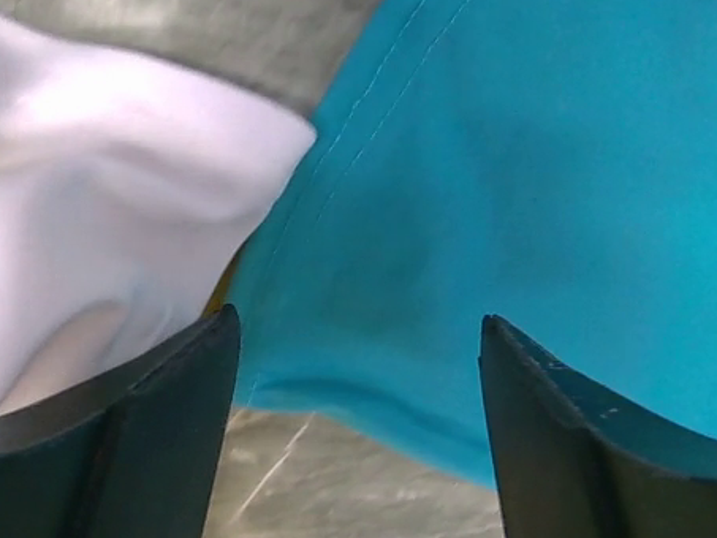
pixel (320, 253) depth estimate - 17 cm
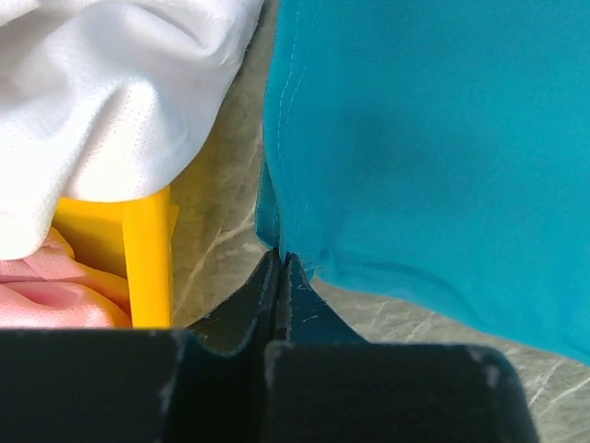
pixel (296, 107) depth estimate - 16 cm
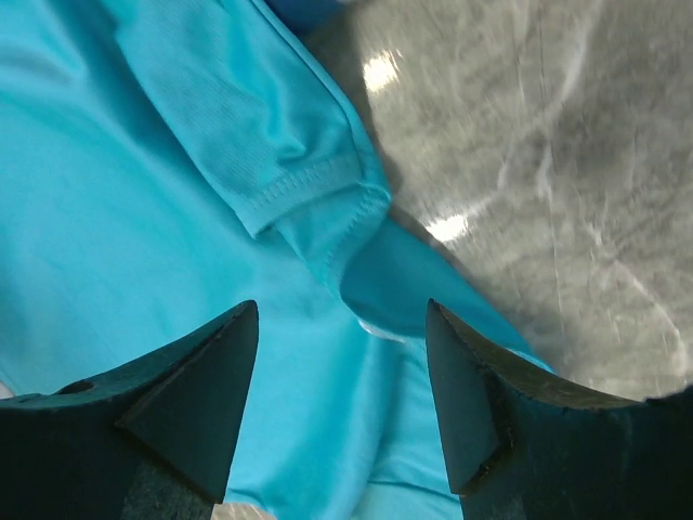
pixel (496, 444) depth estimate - 7 cm
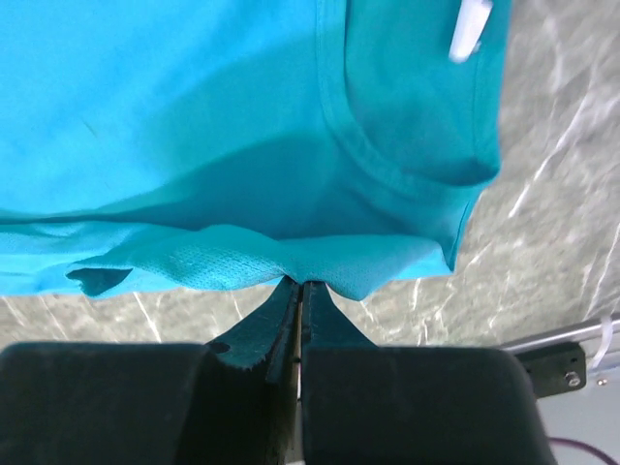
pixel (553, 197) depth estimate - 25 cm
